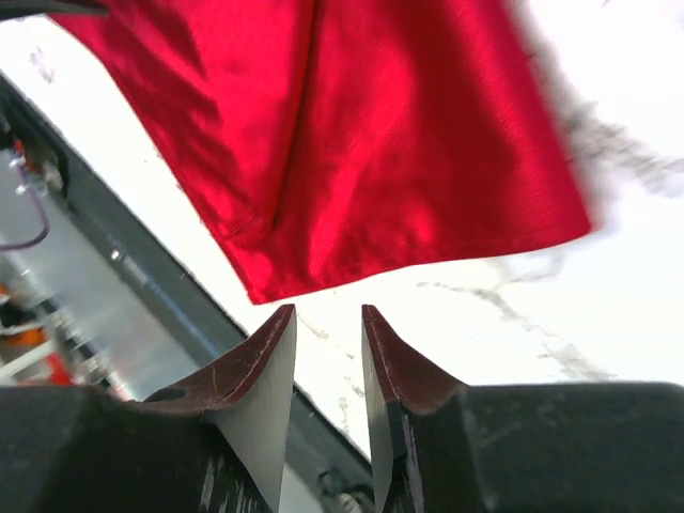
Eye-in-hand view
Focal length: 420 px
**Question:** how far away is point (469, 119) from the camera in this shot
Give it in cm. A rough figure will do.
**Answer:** 14 cm

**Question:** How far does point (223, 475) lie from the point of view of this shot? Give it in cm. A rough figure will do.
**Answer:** 6 cm

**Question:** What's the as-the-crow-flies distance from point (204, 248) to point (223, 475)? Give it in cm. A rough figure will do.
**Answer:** 27 cm

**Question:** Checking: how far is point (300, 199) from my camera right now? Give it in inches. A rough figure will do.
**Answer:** 9 in

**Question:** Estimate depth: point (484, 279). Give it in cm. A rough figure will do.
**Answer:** 17 cm

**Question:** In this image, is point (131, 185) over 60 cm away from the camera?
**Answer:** no

